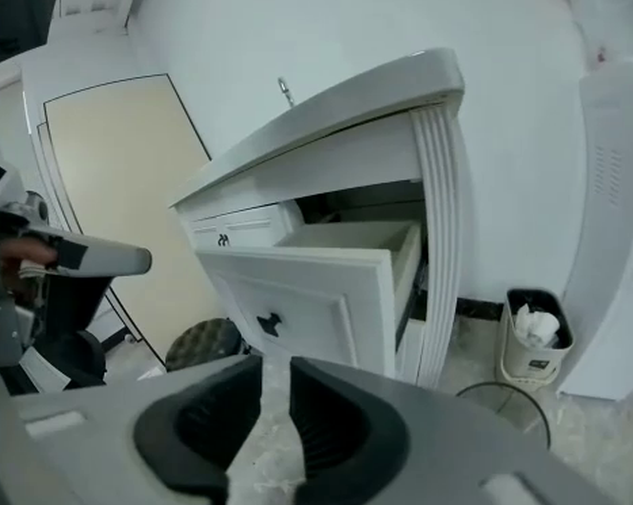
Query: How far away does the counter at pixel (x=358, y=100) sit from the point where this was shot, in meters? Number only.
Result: 0.214
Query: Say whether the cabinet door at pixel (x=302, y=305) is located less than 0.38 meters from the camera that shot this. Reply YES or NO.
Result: YES
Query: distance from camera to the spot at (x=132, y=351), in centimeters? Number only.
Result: 103.9
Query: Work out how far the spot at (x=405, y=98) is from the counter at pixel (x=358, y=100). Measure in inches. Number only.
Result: 2.2
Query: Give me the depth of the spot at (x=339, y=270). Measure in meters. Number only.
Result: 0.140
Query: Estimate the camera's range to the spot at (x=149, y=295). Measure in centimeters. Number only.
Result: 85.6
